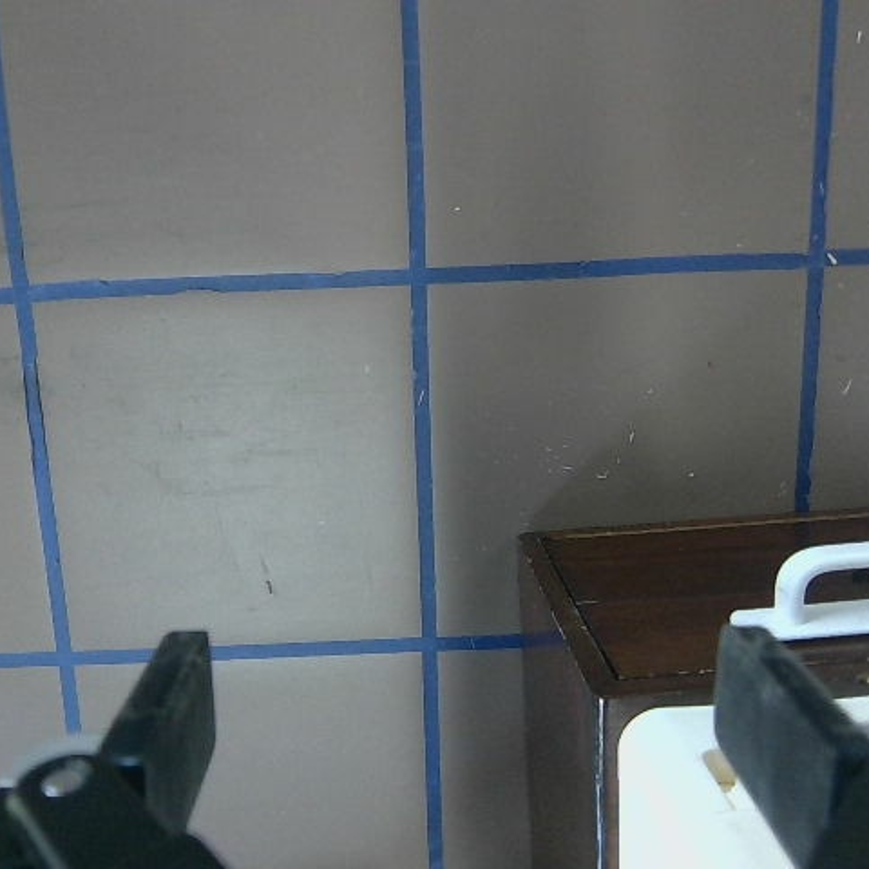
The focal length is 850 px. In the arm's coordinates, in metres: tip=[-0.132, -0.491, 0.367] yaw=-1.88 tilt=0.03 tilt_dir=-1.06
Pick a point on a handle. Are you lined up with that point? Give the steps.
Handle: at (790, 620)
Spot straight below the gripper: (421, 387)
Error right in the image ≈ 0.160 m
Error up in the image ≈ -0.086 m
Image right, in the arm's axes = (cos(yaw), sin(yaw)) = (cos(-1.88), sin(-1.88)) = (-0.304, -0.953)
Image up, in the arm's axes = (-sin(yaw), cos(yaw)) = (0.953, -0.304)
Move = error right * image right + error up * image up = 0.160 * (-0.304, -0.953) + (-0.086) * (0.953, -0.304) = (-0.131, -0.126) m
Goal = tip + move = (-0.132, -0.491) + (-0.131, -0.126) = (-0.263, -0.617) m
Distance to move = sqrt((-0.131)^2 + (-0.126)^2) = 0.182 m
Lined up (within 0.02 m)? 0.182 >= 0.02, so no
